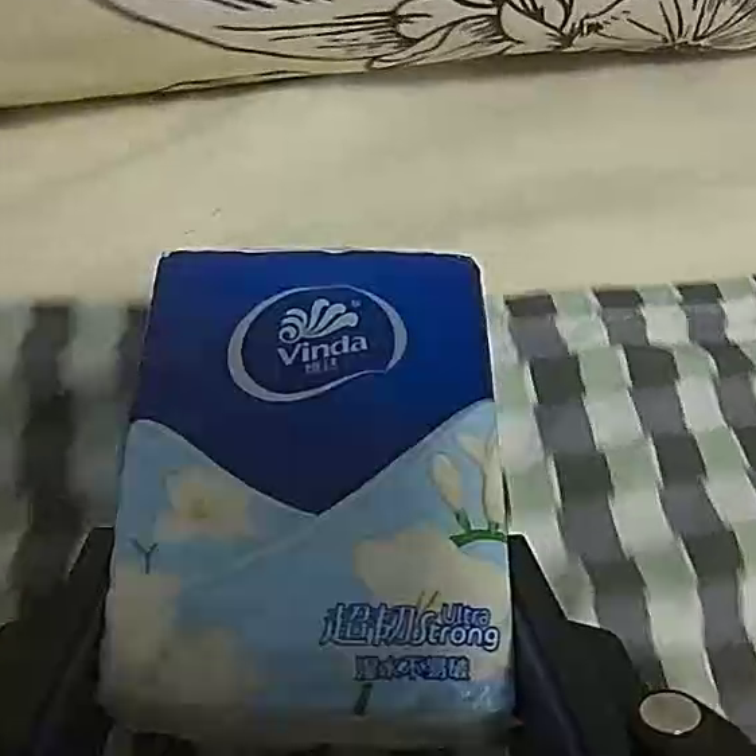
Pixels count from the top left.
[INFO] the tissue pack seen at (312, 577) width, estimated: 4.9cm
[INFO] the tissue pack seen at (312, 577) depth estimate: 9.6cm
